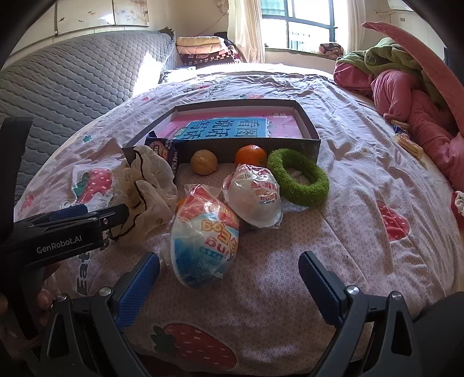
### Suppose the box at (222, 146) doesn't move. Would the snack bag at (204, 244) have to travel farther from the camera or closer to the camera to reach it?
farther

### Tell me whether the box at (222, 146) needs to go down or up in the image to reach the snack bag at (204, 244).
down

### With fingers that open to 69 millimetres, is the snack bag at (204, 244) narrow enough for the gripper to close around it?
yes

